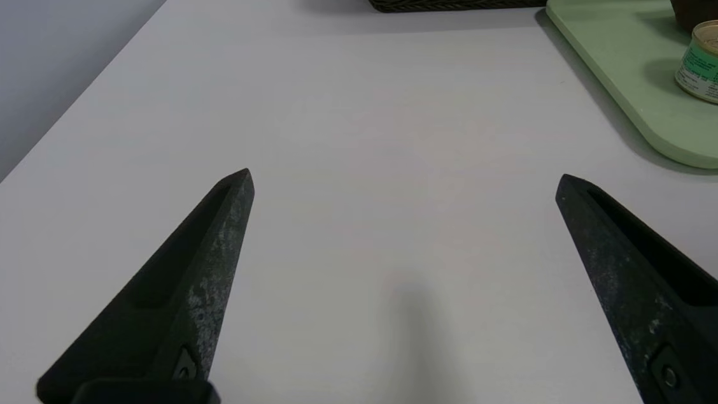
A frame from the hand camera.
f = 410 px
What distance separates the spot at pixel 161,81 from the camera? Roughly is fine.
36 cm, roughly.
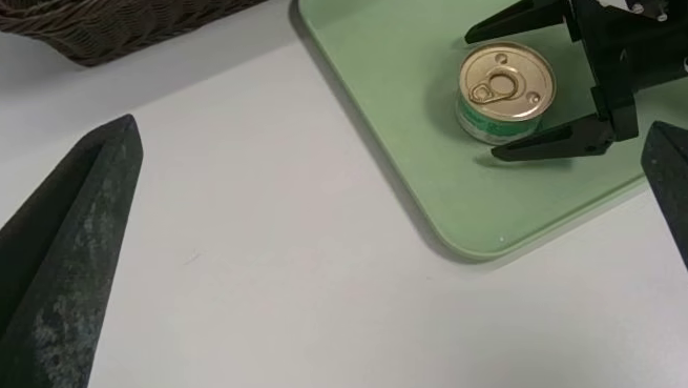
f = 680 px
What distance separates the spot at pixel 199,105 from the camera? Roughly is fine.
50 cm, roughly.
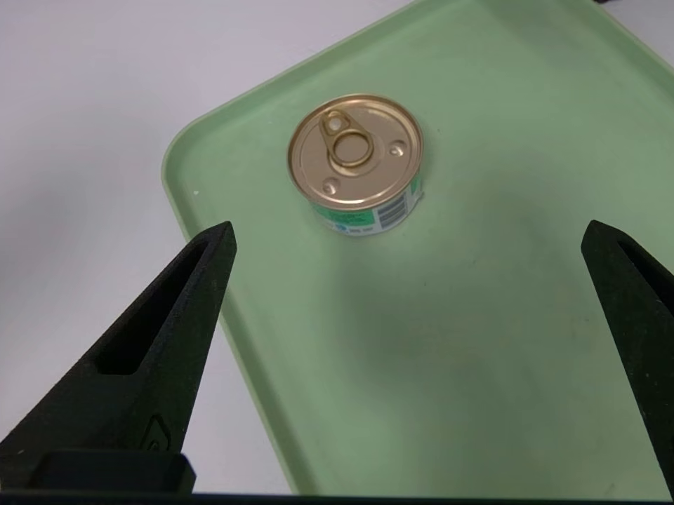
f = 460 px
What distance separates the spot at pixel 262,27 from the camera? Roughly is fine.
32 cm, roughly.
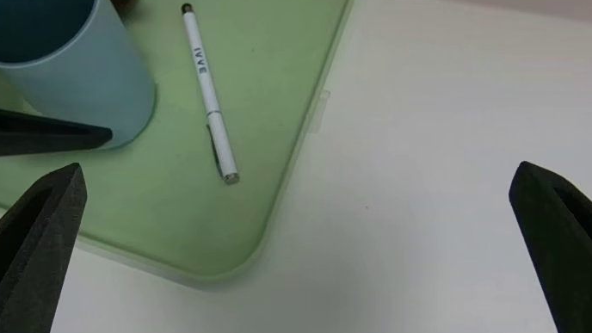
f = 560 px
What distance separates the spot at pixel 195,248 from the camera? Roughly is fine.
32 cm, roughly.
